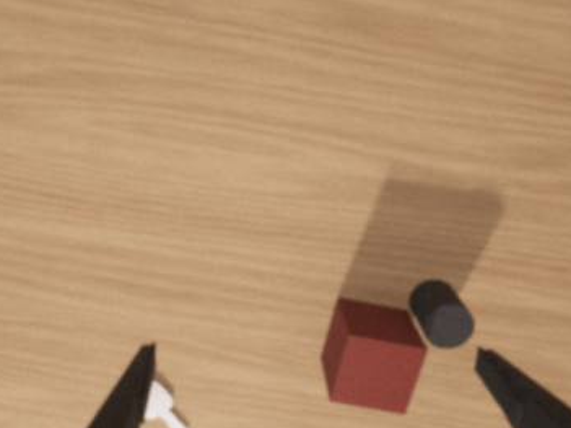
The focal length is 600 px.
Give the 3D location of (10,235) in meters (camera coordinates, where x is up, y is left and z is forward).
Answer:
(-0.012, 0.157, 0.326)

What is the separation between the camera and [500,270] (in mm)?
353

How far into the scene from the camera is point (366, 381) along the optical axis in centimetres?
32.3

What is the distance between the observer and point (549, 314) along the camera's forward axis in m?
0.36

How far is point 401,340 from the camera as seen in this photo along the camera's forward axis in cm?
32.1

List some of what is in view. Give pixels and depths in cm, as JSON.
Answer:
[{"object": "cube", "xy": [371, 357], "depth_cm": 31.8}, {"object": "cap", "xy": [441, 314], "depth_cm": 32.5}, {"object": "key", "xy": [163, 407], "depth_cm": 36.8}]

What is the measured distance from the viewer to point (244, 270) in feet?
1.13

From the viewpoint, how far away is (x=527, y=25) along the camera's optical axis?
0.31 meters

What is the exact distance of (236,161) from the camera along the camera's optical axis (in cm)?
32.1

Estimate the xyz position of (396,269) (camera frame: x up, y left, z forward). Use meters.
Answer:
(-0.032, -0.062, 0.349)

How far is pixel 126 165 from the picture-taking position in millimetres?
317
